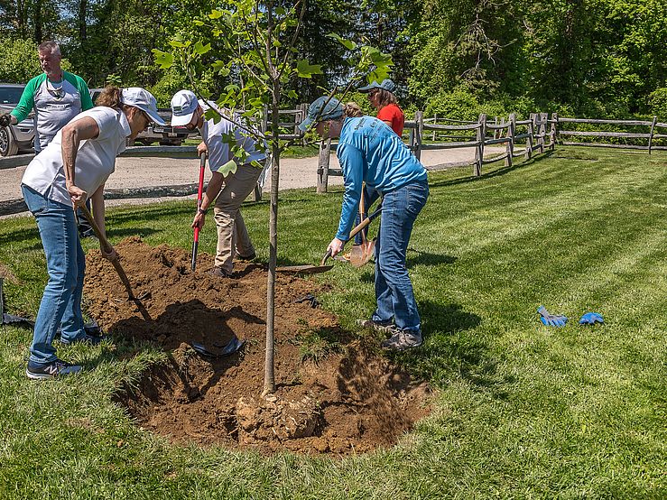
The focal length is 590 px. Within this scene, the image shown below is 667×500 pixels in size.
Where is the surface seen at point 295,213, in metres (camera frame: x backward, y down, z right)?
(-9.19, -0.57, -0.59)

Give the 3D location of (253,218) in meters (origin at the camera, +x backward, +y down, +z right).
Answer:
(-8.52, -0.45, -1.17)

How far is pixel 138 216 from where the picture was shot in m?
8.40

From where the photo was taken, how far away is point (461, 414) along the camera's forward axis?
354cm

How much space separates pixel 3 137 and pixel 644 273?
13351 millimetres

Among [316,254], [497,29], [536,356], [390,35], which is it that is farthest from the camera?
[390,35]

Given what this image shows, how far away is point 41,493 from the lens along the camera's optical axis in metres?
2.70

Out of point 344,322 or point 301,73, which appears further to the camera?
point 344,322

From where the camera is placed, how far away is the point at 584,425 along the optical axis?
11.4 feet

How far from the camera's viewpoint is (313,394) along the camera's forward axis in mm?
3713

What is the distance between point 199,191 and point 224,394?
8.52 ft

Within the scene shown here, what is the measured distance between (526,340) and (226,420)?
2444mm

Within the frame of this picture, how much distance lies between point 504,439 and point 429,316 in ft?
5.85

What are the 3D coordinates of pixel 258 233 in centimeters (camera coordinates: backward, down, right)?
(-751, -21, -96)

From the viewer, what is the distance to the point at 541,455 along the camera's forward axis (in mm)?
3177

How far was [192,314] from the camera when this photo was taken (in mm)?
4507

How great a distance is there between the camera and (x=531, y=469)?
121 inches

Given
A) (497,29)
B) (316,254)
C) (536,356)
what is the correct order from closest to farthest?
1. (536,356)
2. (316,254)
3. (497,29)

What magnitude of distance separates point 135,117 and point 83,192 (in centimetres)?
64

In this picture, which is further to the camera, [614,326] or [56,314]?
[614,326]

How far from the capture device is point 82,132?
3.35m

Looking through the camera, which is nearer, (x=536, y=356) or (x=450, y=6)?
(x=536, y=356)

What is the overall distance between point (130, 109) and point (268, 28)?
3.89 feet
